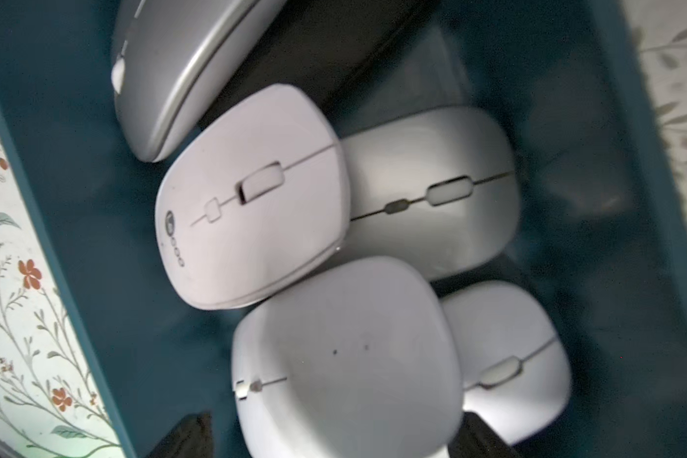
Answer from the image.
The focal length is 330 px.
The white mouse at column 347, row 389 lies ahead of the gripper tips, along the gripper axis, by 10 mm.
